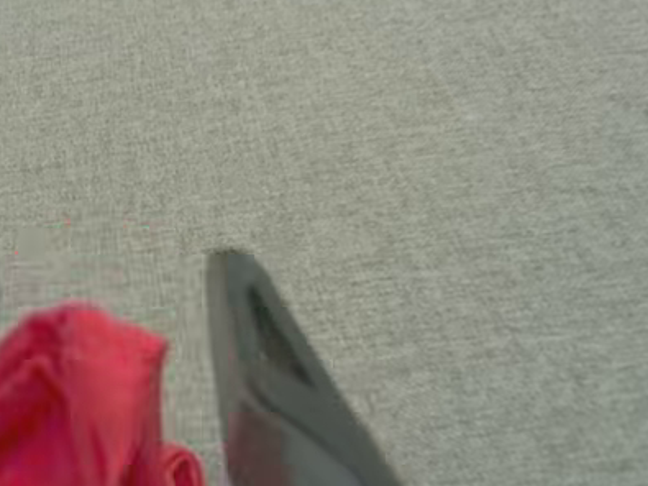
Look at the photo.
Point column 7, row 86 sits 8.5 in from the camera.
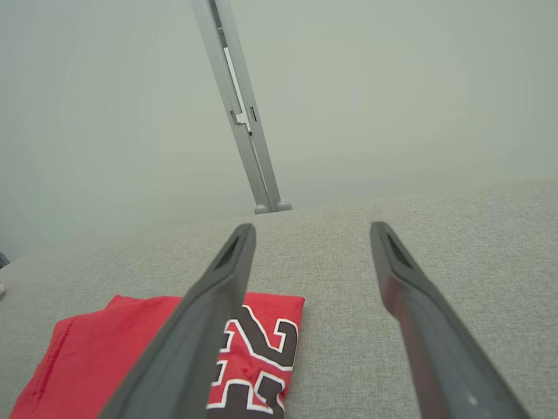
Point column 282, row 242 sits 14.7 in from the camera.
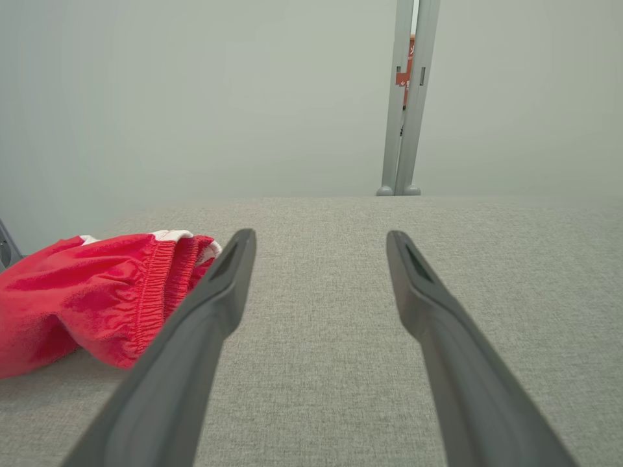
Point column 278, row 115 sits 26.1 in from the camera.
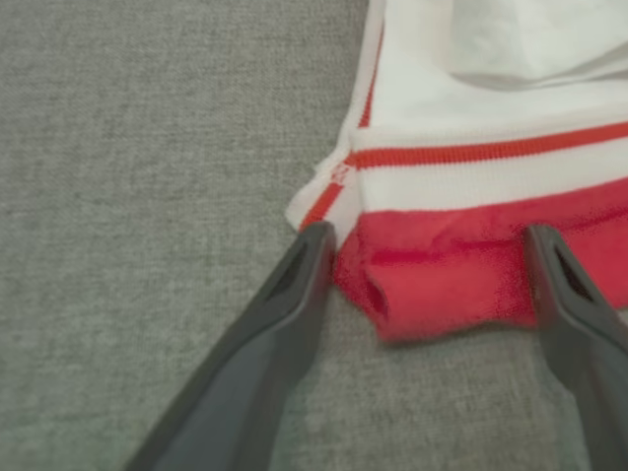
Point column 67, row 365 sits 3.8 in from the camera.
